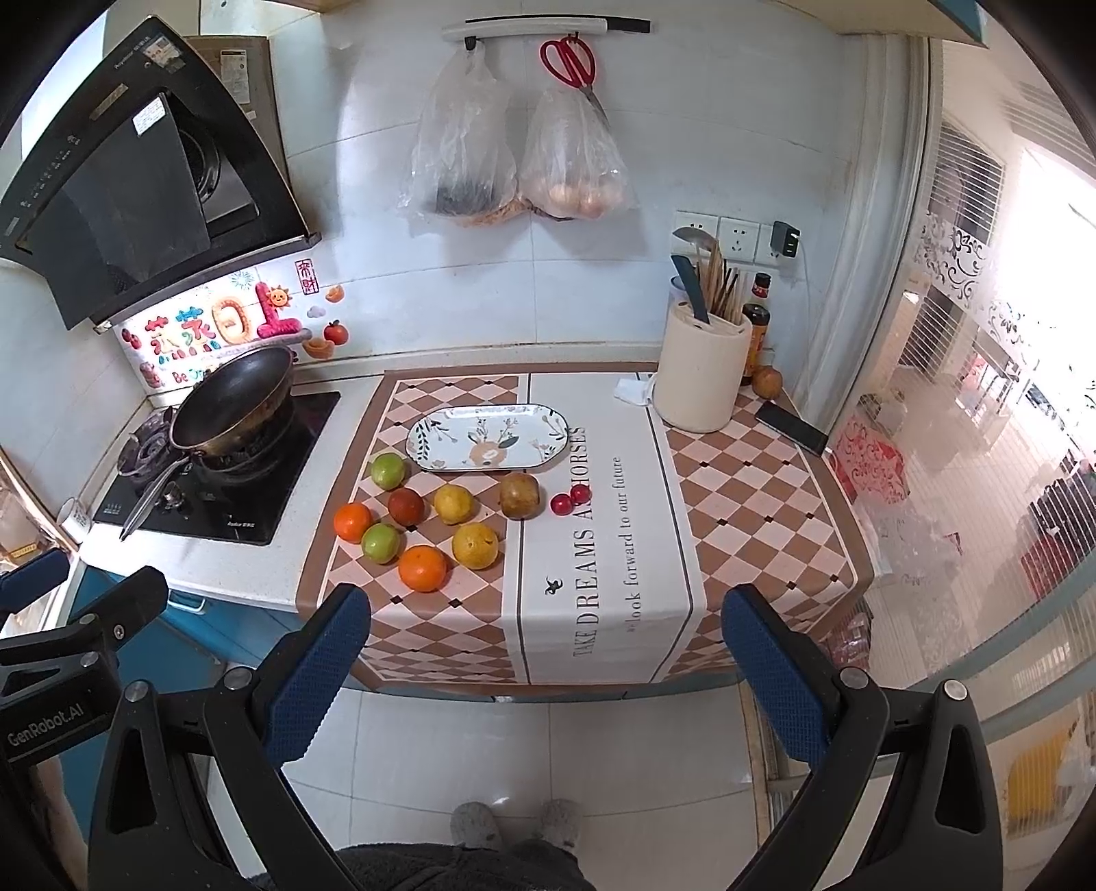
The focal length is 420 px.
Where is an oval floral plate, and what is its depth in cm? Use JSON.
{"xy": [473, 437], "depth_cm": 73.0}
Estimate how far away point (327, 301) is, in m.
0.77
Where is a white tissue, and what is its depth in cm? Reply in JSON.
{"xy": [633, 391], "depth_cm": 80.4}
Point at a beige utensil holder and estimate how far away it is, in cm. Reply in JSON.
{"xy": [702, 360], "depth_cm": 63.1}
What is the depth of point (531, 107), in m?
0.50
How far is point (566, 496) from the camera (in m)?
0.62
